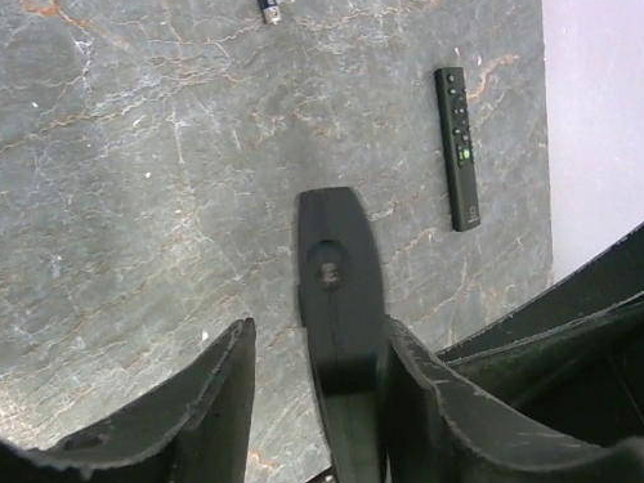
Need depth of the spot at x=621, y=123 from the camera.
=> 71.0 centimetres
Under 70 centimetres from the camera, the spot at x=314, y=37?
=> Yes
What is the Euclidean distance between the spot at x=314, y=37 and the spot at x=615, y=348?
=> 29.6 centimetres
